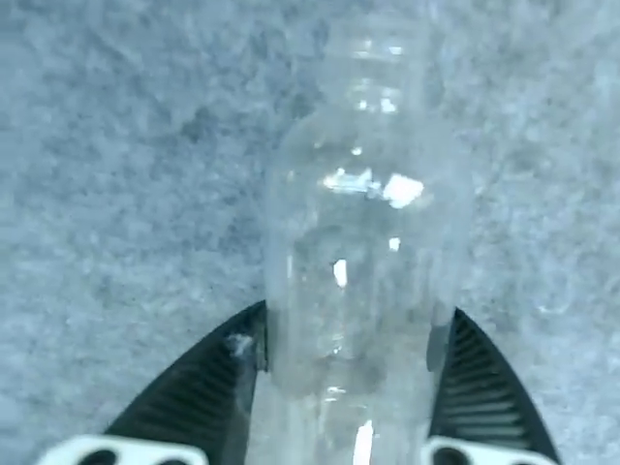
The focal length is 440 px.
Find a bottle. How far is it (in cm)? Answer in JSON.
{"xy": [371, 193], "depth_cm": 10.3}
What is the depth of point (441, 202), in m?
0.10
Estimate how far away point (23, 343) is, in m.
0.13
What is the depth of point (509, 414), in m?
0.08
